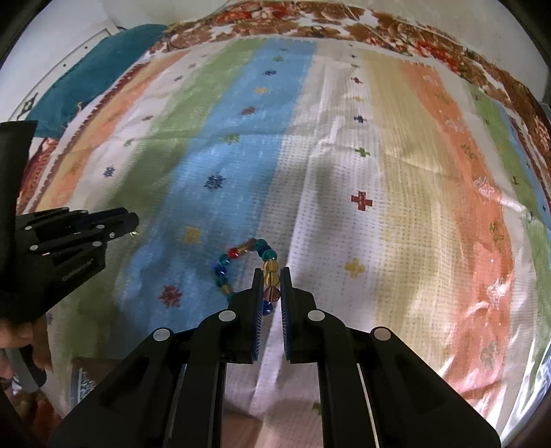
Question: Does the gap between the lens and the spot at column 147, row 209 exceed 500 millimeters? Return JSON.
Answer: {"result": false}

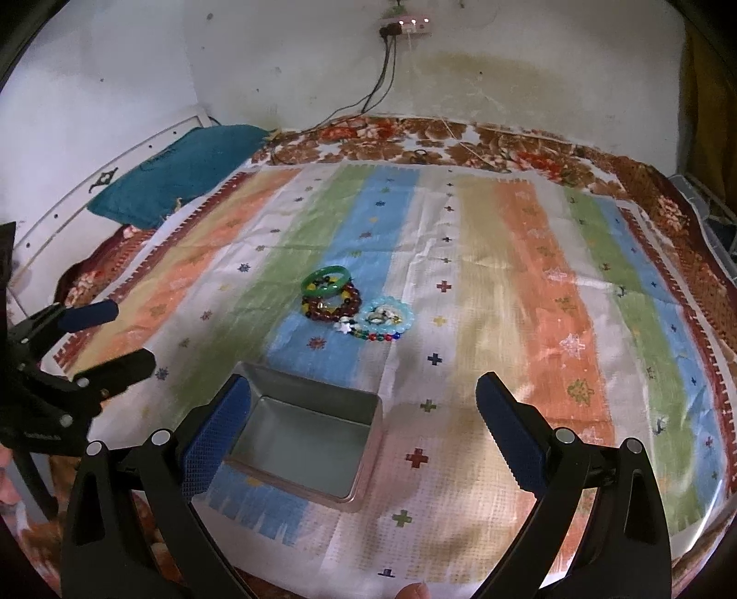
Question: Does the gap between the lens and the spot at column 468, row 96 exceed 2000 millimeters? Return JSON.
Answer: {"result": false}

